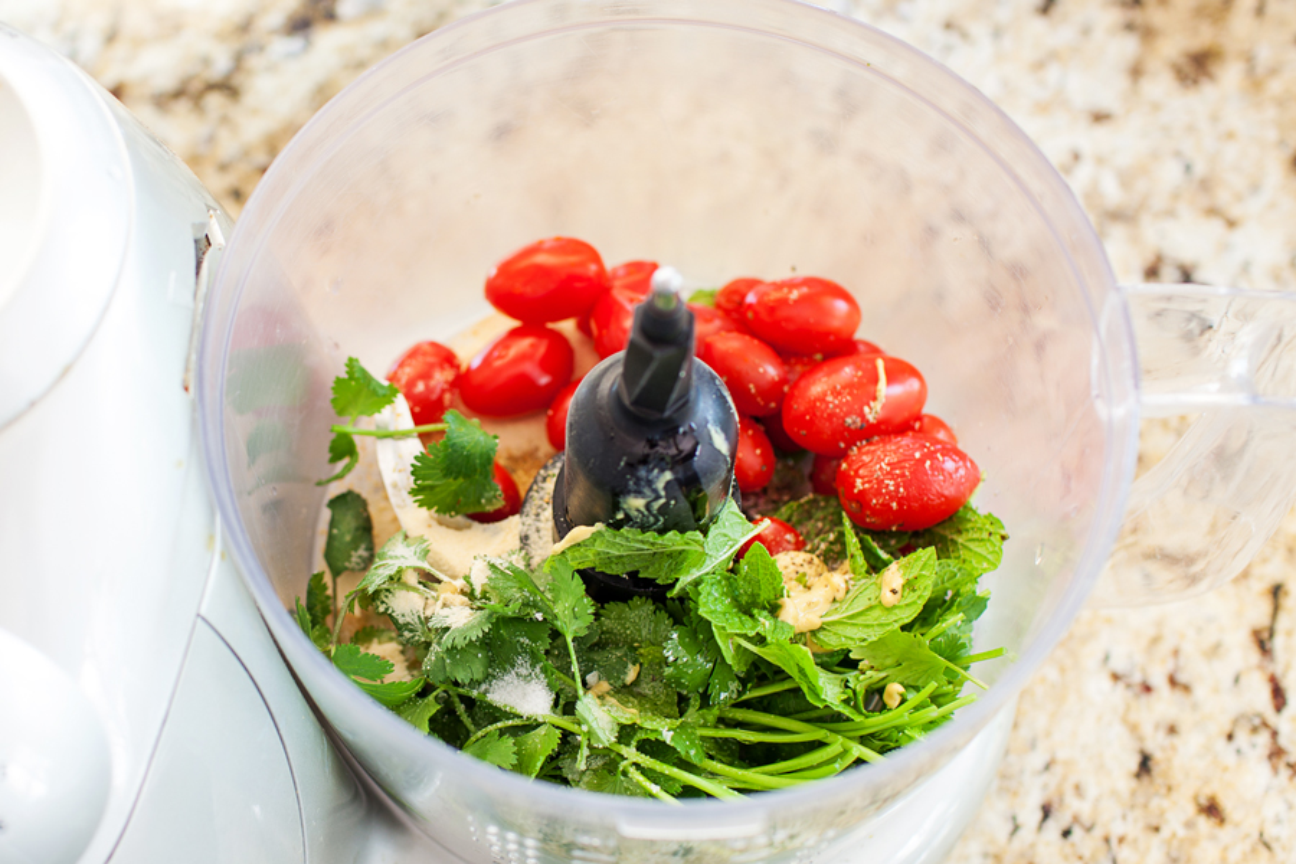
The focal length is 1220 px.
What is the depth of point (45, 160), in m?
0.19
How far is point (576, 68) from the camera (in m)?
0.28
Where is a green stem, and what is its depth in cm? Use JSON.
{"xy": [389, 431], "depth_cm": 26.8}
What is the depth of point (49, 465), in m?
0.18
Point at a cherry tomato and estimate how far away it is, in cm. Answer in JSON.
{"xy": [905, 483], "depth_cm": 25.9}
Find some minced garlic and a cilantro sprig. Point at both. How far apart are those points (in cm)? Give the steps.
Minced garlic: at (808, 588), depth ≈ 25.8 cm
Cilantro sprig: at (432, 468), depth ≈ 25.9 cm
Offset across the image ≈ 8.4 cm
Depth offset = 25.9 - 25.8 = 0.1 cm
Total distance = √(offset across the image² + depth offset²) = √(8.4² + 0.1²) = 8.4 cm
